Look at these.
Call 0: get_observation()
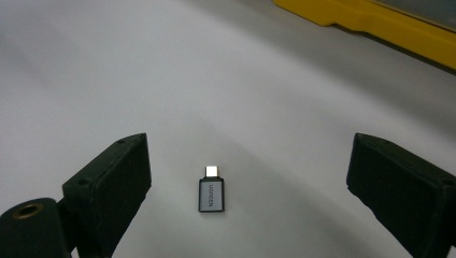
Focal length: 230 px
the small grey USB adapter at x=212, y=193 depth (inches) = 5.2
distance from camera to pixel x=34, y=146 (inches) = 6.2
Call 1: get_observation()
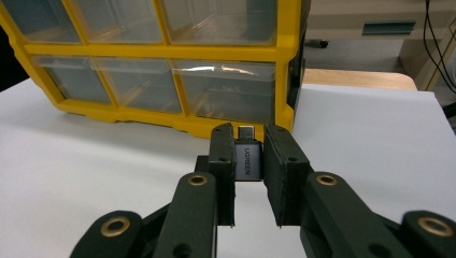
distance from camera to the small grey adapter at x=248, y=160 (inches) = 3.7
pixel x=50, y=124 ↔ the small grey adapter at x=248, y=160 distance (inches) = 16.4
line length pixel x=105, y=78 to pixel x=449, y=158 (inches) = 16.3
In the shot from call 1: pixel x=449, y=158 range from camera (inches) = 9.3
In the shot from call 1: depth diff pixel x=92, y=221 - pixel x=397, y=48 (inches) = -62.2
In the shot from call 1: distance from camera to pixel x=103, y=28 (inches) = 10.6
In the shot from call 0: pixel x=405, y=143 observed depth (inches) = 5.6
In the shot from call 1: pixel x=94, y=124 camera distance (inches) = 14.4
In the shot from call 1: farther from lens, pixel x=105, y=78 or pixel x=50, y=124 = pixel x=50, y=124
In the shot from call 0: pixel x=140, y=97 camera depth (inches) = 6.7
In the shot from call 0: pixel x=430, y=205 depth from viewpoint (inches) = 2.4
